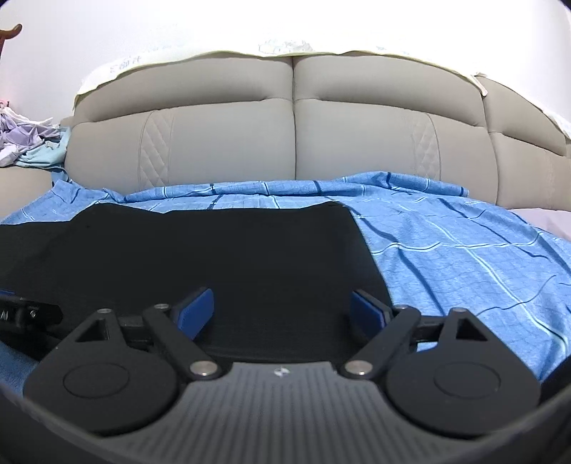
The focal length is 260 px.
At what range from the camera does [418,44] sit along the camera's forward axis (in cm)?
62.7

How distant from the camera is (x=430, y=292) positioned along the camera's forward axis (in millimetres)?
195

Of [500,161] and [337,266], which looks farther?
[500,161]

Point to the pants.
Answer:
[249,257]

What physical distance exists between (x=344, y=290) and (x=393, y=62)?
716mm

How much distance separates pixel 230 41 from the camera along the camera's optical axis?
1.977 feet

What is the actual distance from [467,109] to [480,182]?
23.6 centimetres

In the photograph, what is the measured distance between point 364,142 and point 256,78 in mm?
316

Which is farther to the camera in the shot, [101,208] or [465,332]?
[101,208]

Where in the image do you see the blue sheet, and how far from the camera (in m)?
[464, 257], 0.243 m

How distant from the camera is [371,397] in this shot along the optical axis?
4.6 centimetres

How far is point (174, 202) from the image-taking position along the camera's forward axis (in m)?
0.46

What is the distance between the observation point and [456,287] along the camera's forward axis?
20.1 centimetres

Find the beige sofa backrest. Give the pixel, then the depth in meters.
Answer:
(292, 143), 0.614 meters

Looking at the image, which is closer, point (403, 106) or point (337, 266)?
point (337, 266)

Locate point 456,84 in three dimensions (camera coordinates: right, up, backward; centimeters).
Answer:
(53.0, 43.7, -61.3)

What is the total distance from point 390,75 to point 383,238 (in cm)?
56.2

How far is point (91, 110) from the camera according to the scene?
0.60 metres

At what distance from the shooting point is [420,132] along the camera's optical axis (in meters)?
0.60

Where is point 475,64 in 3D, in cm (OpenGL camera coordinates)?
(68.9, 58.5, -64.4)
